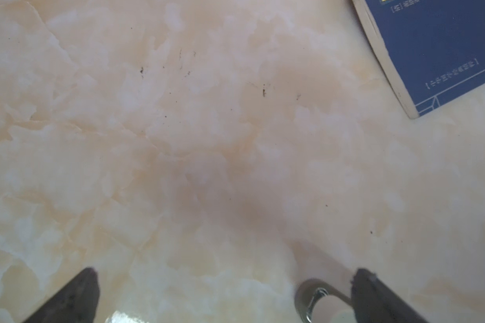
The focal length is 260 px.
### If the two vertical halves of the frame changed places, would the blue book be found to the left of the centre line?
Yes

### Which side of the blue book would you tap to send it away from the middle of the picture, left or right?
Left

